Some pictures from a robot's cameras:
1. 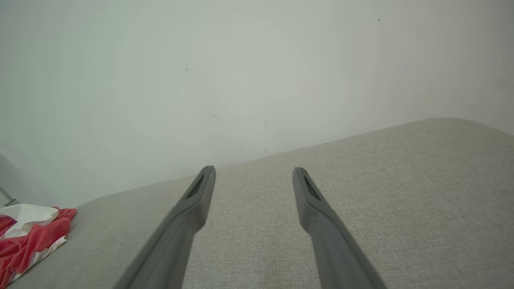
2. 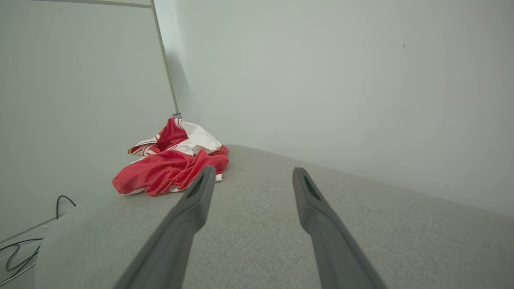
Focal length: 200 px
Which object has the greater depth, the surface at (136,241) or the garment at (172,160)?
garment at (172,160)
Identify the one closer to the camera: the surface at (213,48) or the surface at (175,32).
surface at (213,48)
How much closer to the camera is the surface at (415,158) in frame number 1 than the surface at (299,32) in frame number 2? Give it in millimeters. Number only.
309
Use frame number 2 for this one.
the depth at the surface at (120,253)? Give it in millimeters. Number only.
253
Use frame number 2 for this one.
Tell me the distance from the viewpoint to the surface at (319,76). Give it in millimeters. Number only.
595
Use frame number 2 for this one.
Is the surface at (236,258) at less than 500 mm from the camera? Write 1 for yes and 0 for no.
1
